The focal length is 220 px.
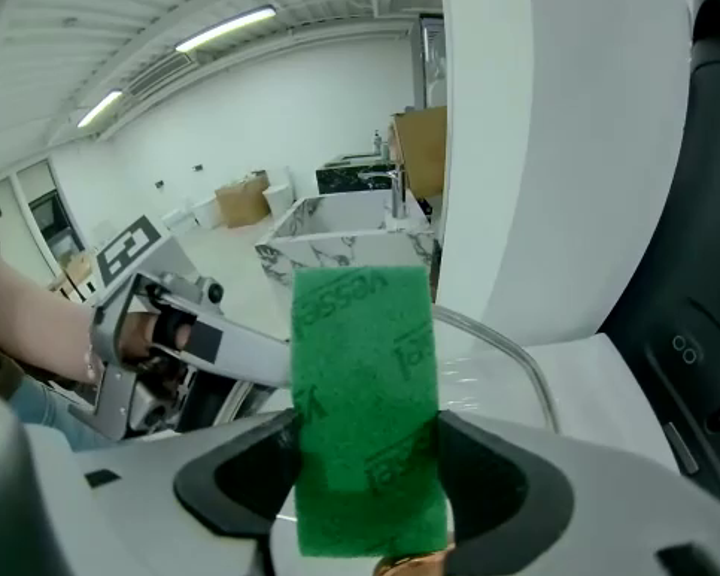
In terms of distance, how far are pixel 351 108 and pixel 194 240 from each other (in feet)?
10.169

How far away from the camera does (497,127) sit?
181 millimetres

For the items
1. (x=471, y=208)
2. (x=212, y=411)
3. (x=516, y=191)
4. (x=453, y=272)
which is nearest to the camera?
(x=212, y=411)

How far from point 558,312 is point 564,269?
0.075 m

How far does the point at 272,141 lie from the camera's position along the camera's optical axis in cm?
306.0

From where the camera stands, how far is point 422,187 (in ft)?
3.813

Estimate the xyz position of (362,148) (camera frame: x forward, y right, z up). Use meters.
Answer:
(2.955, 0.035, 1.993)

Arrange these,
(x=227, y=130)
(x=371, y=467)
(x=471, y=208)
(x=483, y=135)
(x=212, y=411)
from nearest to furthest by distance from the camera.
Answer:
(x=371, y=467)
(x=212, y=411)
(x=483, y=135)
(x=471, y=208)
(x=227, y=130)

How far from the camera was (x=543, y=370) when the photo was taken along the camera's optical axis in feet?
0.716

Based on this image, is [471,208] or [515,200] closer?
[515,200]

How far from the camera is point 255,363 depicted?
0.113 m

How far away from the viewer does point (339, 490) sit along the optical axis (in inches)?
3.47

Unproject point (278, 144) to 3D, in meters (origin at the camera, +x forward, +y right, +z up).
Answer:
(3.079, -1.264, 2.232)

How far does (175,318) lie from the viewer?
11.4cm

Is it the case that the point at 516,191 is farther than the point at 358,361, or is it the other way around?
the point at 516,191

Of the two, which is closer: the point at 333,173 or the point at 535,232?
the point at 535,232

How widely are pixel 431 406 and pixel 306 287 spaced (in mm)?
87

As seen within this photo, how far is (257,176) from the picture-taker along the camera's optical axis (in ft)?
10.598

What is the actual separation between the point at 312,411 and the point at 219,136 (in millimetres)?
4488

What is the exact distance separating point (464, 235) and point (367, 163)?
3.879ft

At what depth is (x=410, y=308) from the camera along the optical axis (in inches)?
4.25

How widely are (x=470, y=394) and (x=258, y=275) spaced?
2.232 metres

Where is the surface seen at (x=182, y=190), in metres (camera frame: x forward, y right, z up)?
(3.497, -3.361, 1.899)
